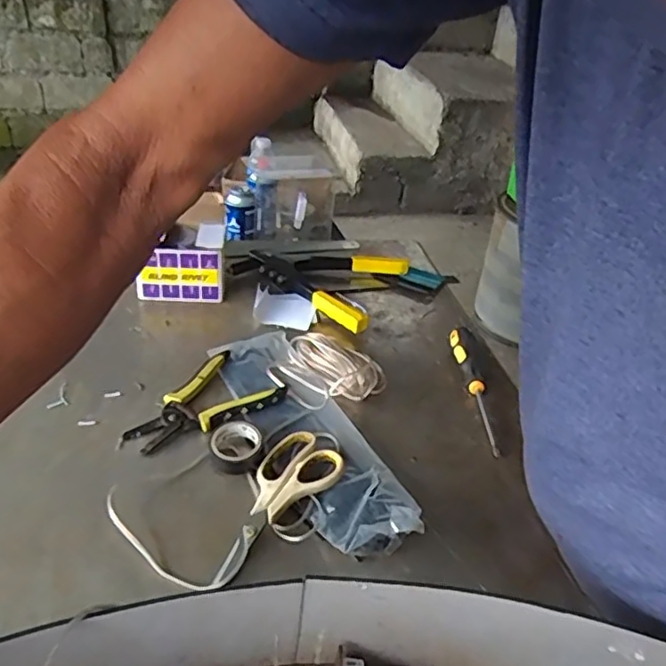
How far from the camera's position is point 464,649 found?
358 millimetres

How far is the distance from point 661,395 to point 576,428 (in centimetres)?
6.9

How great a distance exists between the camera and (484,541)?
55.5 centimetres

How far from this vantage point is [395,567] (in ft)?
1.72

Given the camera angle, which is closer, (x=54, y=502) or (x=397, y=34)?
(x=397, y=34)

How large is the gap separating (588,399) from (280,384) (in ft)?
1.47

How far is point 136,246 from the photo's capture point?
0.33 meters

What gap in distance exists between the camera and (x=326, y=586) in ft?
1.08

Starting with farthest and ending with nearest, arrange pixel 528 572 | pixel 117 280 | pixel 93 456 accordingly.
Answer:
pixel 93 456 > pixel 528 572 > pixel 117 280

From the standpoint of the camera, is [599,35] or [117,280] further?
[117,280]

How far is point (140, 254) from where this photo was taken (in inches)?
13.15

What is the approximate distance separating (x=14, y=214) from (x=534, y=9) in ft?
0.79

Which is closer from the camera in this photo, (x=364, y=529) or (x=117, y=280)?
(x=117, y=280)

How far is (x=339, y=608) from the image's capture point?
33.9cm

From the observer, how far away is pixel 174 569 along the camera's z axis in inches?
19.55

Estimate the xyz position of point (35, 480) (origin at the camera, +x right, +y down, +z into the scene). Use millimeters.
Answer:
(-274, 136, 567)

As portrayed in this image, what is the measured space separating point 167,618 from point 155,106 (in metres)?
0.25

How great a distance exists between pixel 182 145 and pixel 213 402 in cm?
42.0

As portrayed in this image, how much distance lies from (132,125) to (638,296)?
0.784ft

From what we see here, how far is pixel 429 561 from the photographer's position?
0.53 m

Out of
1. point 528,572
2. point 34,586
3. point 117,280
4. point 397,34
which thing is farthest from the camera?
point 528,572

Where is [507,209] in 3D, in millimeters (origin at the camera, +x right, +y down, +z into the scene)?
(614, -432, 2162)

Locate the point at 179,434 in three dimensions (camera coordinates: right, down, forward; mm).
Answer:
(-155, 103, 623)
